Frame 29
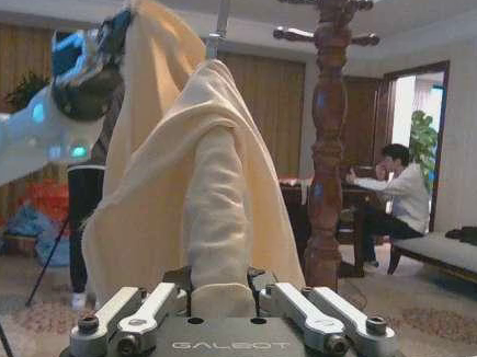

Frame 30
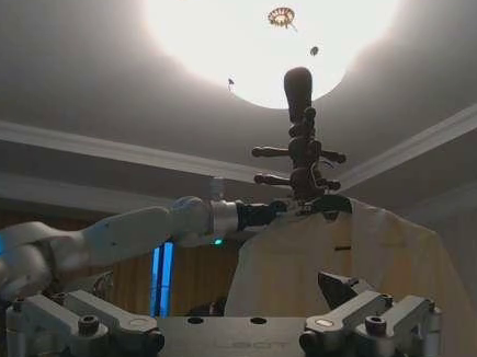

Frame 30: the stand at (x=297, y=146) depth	1.17m
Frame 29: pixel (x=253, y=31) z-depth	4.81m
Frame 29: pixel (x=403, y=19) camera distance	4.56m
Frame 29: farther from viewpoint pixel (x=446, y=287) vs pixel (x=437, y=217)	Pixel (x=437, y=217)
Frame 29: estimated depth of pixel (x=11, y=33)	4.39m
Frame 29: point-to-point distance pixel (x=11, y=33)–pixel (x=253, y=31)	2.64m
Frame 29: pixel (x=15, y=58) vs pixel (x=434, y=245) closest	Pixel (x=434, y=245)
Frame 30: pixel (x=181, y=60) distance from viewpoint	2.66m
